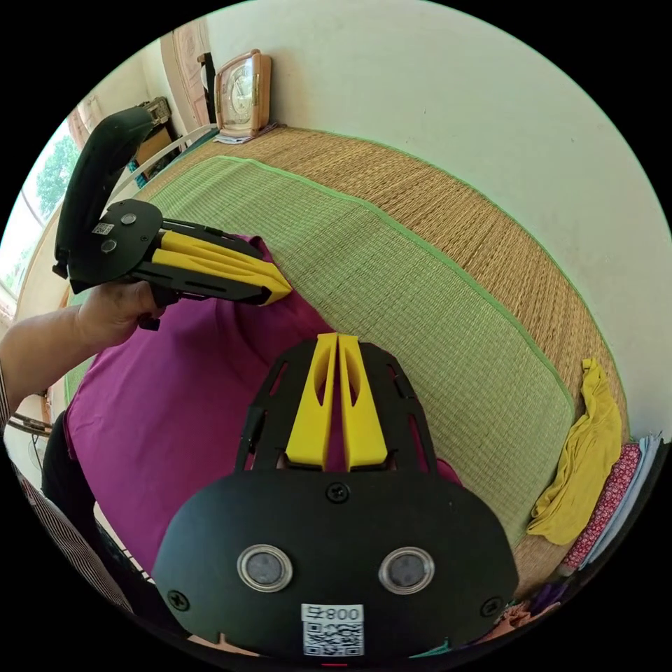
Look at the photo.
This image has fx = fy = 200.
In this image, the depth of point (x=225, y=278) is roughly twelve centimetres.
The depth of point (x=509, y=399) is seventeen centimetres.
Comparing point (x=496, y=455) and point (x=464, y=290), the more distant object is point (x=464, y=290).
